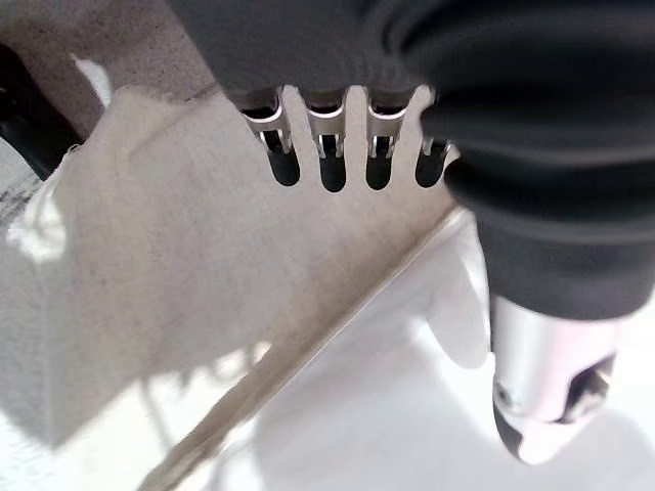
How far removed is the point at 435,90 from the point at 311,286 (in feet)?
0.606

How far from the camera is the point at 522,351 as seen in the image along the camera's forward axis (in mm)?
109

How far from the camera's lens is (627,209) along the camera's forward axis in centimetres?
7.5

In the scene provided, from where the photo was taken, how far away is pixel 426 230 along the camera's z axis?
0.268 metres

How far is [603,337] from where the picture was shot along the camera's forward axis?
0.098m

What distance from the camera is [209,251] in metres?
0.271

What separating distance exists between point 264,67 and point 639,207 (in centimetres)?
9.7

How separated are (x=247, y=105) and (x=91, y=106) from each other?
0.563m

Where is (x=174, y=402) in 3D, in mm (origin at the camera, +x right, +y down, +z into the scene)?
(-116, 100, 233)

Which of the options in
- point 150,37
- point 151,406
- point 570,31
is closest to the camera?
point 570,31

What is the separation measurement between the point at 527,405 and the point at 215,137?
30.6cm

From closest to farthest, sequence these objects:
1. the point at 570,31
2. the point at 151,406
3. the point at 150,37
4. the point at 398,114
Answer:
1. the point at 570,31
2. the point at 398,114
3. the point at 151,406
4. the point at 150,37

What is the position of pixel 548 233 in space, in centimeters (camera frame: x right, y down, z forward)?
(5.5, -0.8, 8.3)

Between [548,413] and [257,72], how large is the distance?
147 millimetres

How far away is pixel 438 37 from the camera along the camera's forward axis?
77 millimetres

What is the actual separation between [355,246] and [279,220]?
6.9 centimetres

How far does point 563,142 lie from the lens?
0.071 m

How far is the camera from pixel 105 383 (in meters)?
0.242

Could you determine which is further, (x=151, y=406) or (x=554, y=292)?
(x=151, y=406)

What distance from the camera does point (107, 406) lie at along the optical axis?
0.235 m

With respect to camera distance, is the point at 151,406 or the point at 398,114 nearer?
the point at 398,114

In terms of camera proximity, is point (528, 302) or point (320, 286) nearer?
point (528, 302)

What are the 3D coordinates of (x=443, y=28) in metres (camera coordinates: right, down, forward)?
(0.025, -0.055, 0.075)
